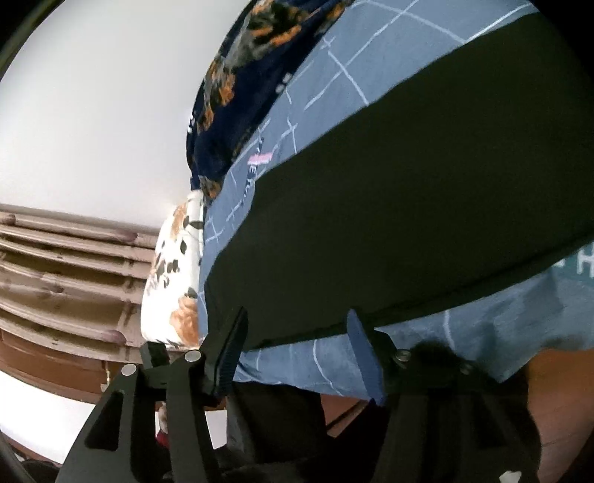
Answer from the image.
Input: Looking at this photo, would you say the pants seen at (408, 204) is nearer to the camera than the surface at (374, 164)?
[A] No [B] Yes
Output: B
Input: Distance from camera to the surface at (234, 126): does it exceed 0.6 meters?
[A] No [B] Yes
Output: A
Input: Report the depth value at the surface at (284, 97).
[A] 3.00 meters [B] 0.72 meters [C] 0.35 meters [D] 1.47 meters
Output: C
Input: Measure how far the surface at (234, 126) and the pants seen at (408, 204) are from each other.
[A] 0.24 meters [B] 0.45 meters
Output: B
Input: Tell me the distance from the camera to the surface at (393, 88).
[A] 0.15 meters [B] 0.06 meters [C] 0.09 meters [D] 0.04 meters
Output: A
Input: Between the surface at (374, 193) and the surface at (444, 252), which is nearer the lens?
[A] the surface at (374, 193) [B] the surface at (444, 252)
Output: B
